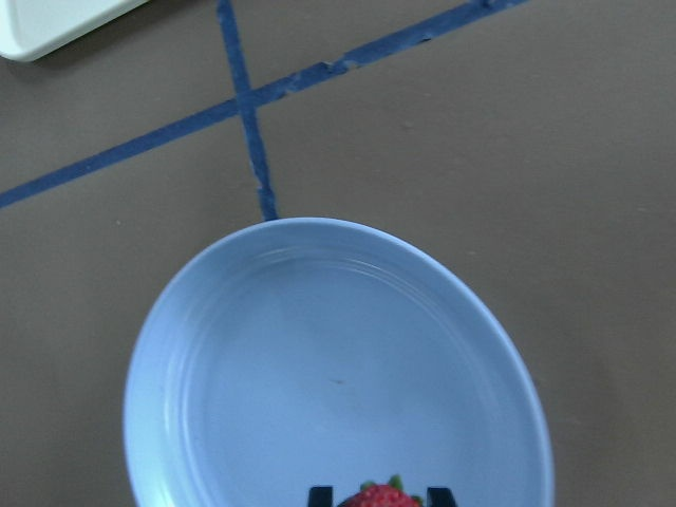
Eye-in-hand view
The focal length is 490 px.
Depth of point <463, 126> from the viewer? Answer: Looks like 22.4 cm.
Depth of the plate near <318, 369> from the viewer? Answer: Looks like 24.1 cm.
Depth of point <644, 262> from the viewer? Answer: Looks like 19.6 cm.
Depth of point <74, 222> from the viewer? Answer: Looks like 30.3 cm.
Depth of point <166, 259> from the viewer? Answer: Looks like 27.9 cm.
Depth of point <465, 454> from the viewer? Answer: Looks like 21.4 cm.
